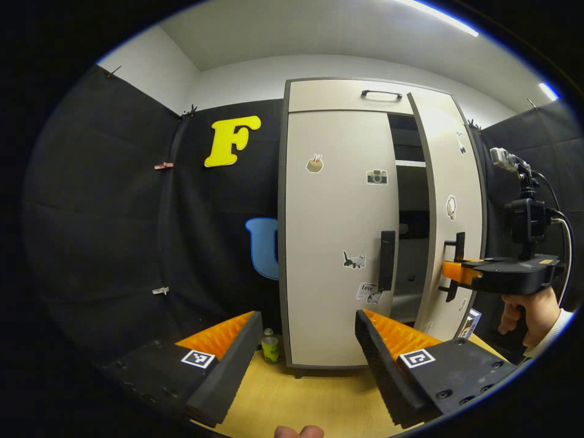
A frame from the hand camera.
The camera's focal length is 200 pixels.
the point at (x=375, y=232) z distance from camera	0.389 meters.
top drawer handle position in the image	(x=382, y=94)
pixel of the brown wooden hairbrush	No brown wooden hairbrush visible.
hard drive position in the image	Not found.
